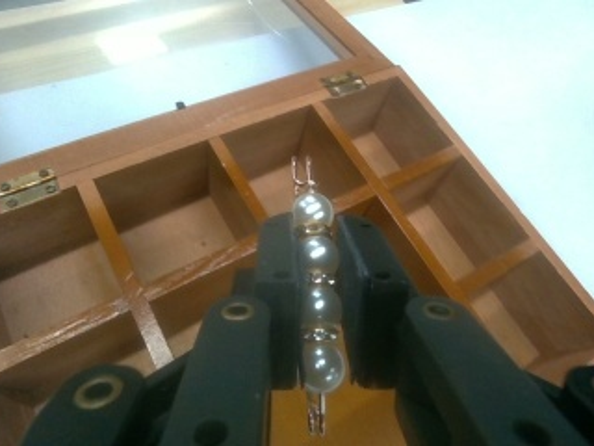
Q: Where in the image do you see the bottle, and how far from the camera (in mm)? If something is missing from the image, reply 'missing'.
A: missing
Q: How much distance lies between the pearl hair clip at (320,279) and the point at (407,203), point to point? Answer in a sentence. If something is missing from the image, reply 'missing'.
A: That's roughly 176 millimeters.
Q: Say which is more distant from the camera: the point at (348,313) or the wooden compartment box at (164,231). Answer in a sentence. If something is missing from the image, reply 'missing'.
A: The wooden compartment box at (164,231) is the farther one.
